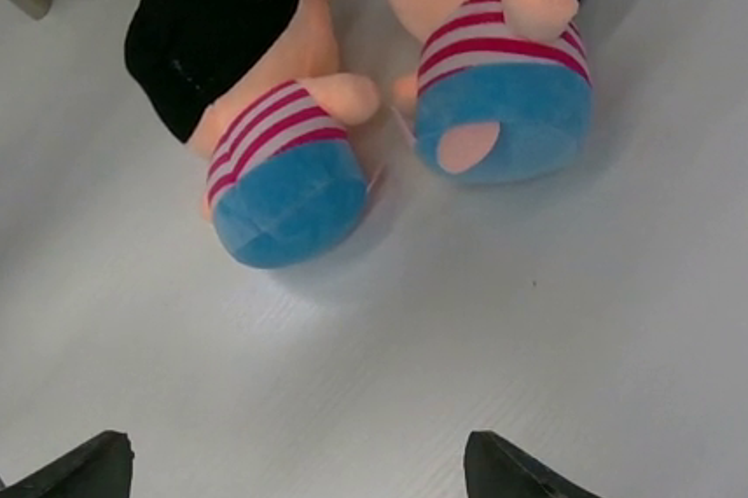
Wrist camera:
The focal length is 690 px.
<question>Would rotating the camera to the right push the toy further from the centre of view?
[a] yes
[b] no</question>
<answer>a</answer>
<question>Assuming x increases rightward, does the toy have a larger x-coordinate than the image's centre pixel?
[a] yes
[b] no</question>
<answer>b</answer>
